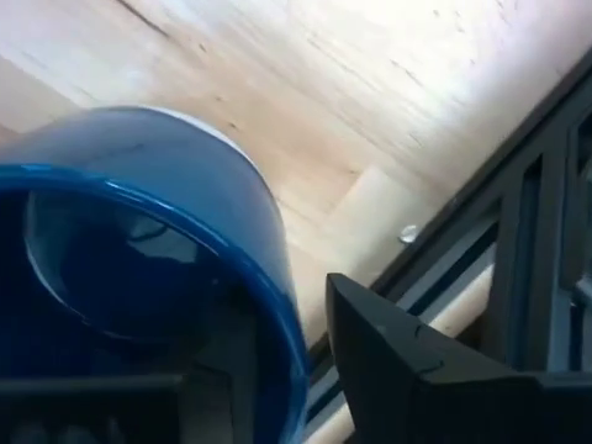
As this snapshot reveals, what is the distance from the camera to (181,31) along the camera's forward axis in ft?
0.438

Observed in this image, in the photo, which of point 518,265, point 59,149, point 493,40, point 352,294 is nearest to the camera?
point 59,149

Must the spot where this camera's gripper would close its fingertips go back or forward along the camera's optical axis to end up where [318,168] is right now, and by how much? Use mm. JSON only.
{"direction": "forward", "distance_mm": 48}

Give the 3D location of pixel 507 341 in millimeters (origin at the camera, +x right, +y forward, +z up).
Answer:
(57, 112, -32)

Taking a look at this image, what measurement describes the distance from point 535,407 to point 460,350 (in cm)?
2.9

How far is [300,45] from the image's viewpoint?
0.458 ft

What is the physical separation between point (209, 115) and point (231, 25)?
1.23 inches

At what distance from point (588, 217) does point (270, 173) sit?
0.101 m

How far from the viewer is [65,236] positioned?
0.462 ft

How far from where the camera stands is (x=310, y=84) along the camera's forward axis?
0.145 m

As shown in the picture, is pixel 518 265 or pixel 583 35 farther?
pixel 583 35

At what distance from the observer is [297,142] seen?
153mm

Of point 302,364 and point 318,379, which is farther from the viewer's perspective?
point 318,379

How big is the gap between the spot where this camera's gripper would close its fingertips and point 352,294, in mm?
19

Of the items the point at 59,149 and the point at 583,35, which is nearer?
the point at 59,149

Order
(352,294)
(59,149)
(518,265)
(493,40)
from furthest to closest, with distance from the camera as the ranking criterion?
(493,40) → (518,265) → (352,294) → (59,149)

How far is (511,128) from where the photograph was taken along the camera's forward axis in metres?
0.159

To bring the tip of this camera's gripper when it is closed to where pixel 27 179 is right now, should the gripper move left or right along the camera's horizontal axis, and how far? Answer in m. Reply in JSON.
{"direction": "left", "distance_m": 0.045}

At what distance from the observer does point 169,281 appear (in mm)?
155

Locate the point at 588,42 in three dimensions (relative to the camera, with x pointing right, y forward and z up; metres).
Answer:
(0.103, 0.150, 0.064)

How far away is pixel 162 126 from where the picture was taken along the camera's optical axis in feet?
0.390

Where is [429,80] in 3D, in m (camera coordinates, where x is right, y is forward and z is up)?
(0.048, 0.149, 0.051)

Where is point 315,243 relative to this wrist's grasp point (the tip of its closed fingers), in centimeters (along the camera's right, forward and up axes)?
(0.5, 6.1, 0.9)

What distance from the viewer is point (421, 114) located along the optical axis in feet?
0.504

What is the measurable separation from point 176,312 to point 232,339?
0.312 ft

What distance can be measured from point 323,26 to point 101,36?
0.076 meters

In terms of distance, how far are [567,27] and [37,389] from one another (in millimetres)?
183
